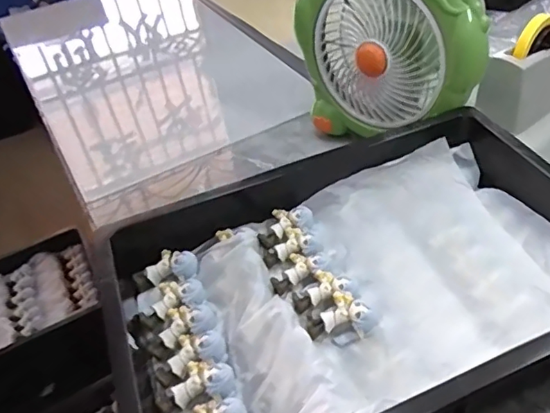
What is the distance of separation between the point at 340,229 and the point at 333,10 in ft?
1.131

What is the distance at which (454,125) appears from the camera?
605mm

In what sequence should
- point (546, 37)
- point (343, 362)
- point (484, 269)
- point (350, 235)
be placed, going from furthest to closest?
point (546, 37) > point (350, 235) > point (484, 269) > point (343, 362)

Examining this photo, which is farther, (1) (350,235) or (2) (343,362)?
(1) (350,235)

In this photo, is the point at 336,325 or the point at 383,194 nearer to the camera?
the point at 336,325

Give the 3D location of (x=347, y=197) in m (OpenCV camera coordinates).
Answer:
(0.083, -0.010, 0.591)

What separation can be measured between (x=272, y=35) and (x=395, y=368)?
4.857 ft

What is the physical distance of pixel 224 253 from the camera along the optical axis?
560mm

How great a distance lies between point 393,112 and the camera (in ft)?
2.480

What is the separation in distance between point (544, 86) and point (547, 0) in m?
0.289

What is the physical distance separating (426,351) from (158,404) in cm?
22.8

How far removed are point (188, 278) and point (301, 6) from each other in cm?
38.6

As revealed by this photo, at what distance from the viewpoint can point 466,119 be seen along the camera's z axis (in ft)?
1.975

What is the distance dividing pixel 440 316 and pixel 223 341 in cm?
19.9

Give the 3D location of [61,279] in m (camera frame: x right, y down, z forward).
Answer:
(-0.641, 0.224, 1.668)

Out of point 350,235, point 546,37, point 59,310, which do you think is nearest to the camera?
point 350,235

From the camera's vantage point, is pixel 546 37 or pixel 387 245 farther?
pixel 546 37

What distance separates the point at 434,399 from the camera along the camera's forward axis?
0.349m

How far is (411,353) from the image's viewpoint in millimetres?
440

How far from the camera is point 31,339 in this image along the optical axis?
1.376m

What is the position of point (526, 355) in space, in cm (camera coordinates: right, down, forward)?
(18.2, 10.9, 36.2)

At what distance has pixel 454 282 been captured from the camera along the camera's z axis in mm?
492

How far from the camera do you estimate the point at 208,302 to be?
531 millimetres
